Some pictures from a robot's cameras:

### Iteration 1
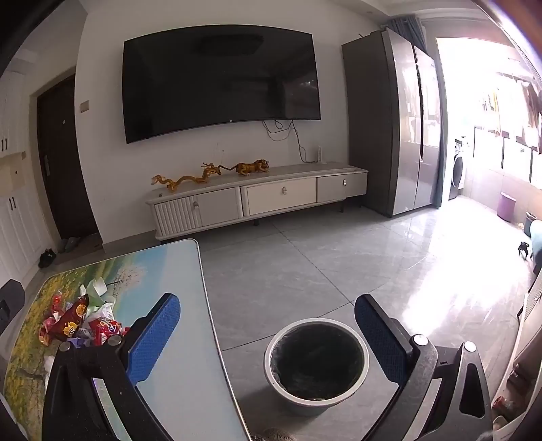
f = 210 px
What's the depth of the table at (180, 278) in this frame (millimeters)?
~398 mm
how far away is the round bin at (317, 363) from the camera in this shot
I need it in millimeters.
~547 mm
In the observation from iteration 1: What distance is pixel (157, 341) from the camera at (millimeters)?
~79 mm

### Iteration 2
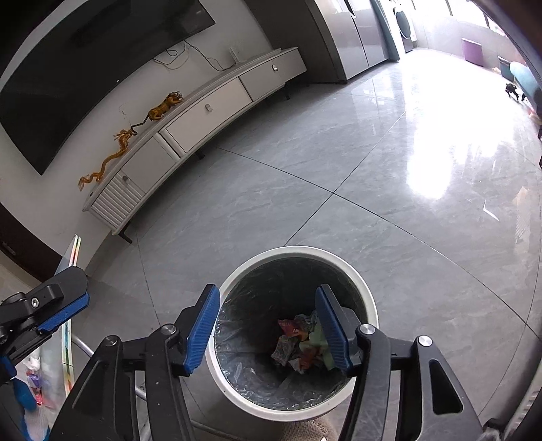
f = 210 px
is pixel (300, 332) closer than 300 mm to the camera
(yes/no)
No
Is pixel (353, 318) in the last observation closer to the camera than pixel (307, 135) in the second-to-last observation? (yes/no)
Yes
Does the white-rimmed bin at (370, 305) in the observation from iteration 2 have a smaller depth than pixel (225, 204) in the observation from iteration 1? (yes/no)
Yes
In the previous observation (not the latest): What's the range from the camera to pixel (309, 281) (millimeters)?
~1057 mm
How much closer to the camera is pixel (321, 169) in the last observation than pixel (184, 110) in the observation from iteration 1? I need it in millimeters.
418 mm
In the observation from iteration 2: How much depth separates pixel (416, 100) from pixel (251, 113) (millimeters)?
~623 mm
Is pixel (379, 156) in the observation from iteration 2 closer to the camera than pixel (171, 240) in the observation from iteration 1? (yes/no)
Yes
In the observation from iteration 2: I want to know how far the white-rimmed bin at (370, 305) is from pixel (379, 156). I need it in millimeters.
~683 mm
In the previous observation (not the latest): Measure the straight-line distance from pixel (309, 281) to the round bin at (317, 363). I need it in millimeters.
~539 mm
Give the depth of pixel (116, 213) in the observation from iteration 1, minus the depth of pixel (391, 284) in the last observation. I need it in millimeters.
900 mm
